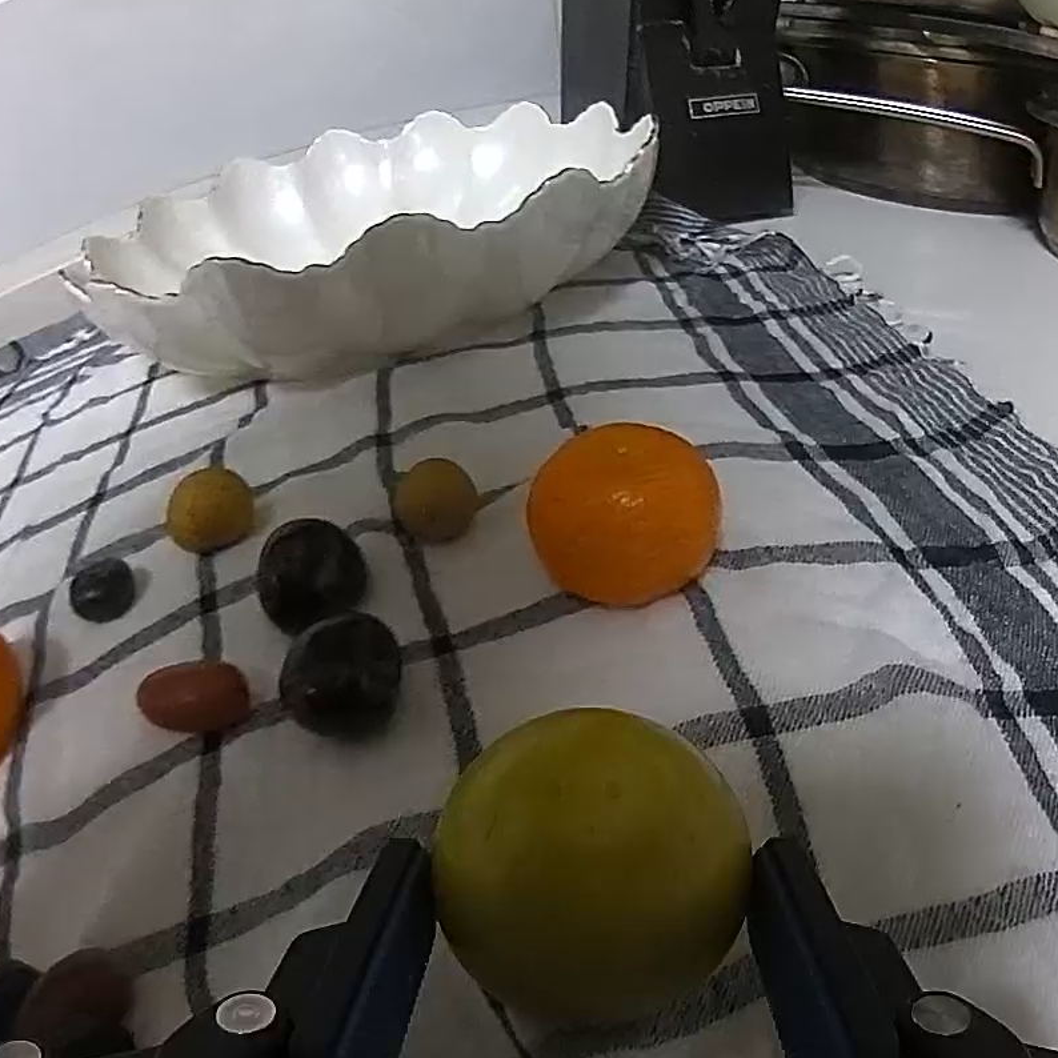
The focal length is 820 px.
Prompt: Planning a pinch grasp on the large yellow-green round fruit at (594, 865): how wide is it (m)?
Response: My estimate is 0.044 m.

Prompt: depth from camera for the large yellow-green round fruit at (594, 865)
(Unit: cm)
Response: 10.0 cm from the camera.

